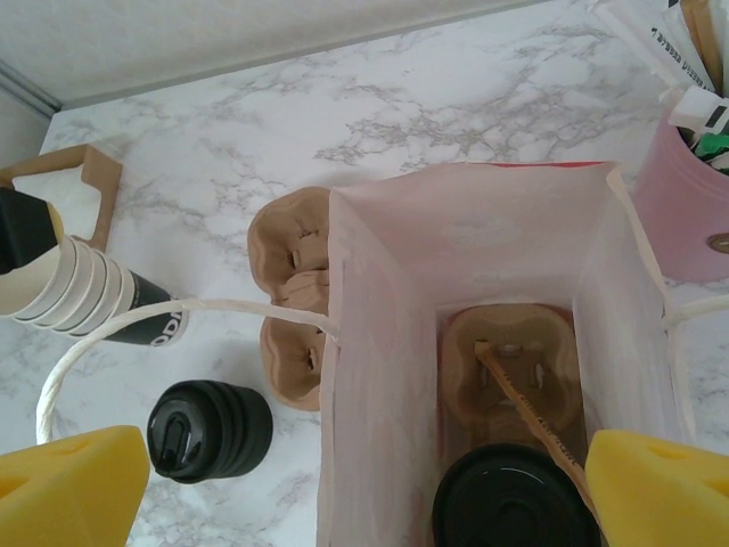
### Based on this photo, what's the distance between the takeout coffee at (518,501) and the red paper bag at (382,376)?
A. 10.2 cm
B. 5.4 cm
A

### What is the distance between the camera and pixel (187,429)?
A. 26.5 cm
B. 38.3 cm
B

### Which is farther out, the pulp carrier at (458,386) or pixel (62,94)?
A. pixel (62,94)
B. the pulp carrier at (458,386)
A

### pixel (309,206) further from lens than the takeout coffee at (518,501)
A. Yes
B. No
A

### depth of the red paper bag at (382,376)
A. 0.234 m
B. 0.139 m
A

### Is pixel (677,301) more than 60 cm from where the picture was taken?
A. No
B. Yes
A

